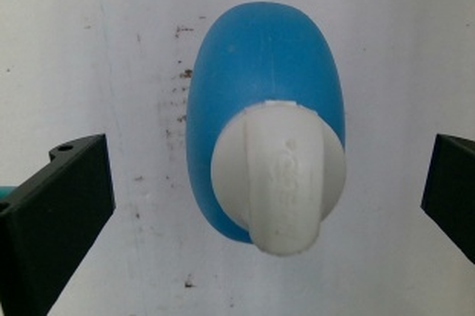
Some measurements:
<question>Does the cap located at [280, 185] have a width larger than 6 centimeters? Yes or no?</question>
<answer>no</answer>
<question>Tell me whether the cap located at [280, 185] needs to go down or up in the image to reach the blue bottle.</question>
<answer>up</answer>
